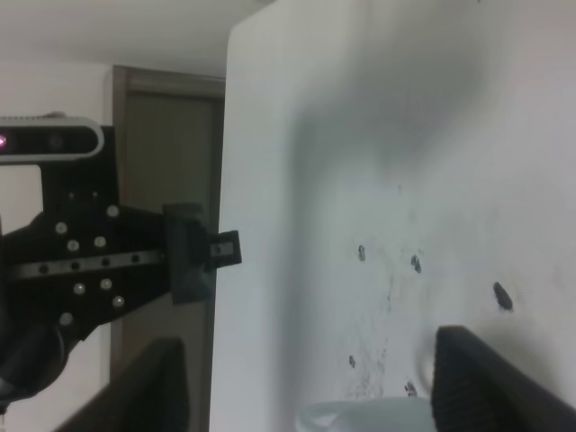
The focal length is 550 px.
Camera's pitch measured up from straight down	67 degrees
